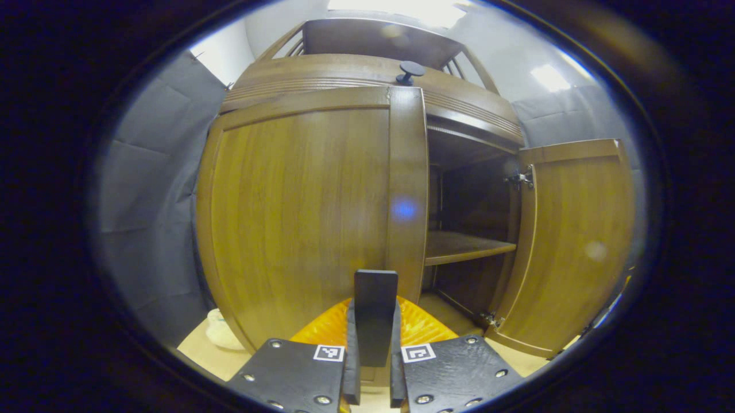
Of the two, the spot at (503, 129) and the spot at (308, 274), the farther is the spot at (503, 129).
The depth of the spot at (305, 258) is 16.3 cm.
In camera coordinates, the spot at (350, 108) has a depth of 15.6 cm.
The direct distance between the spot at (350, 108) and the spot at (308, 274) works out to 19.2 cm.
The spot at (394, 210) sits 15.5 cm from the camera.
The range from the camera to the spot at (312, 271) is 16.4 cm.
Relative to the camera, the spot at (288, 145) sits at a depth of 16.0 cm.
